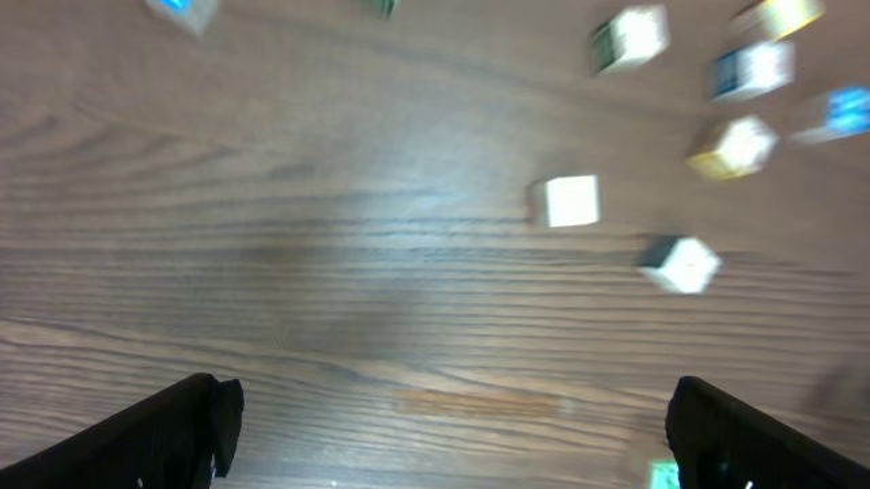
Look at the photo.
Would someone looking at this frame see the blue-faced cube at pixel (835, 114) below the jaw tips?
No.
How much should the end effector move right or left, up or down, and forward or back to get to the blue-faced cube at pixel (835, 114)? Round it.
Right by 12 inches; up by 1 inch; forward by 11 inches.
